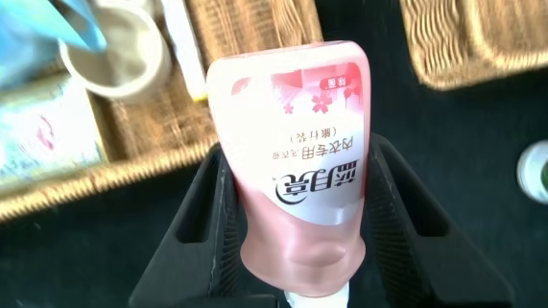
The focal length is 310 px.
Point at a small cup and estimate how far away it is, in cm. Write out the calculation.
Pixel: (123, 73)
Edge pixels: (91, 90), (148, 13)
Span in the image = √((148 − 91)² + (90 − 13)²) = 96 px
Real span ≈ 5.6 cm
Depth = focal length × real span / span in the image = 310 × 5.6 / 96 = 18.1 cm
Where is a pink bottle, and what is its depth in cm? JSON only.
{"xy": [290, 93], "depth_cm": 8.6}
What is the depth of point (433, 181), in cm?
25.6
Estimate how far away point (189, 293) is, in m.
0.07
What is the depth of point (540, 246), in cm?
27.0
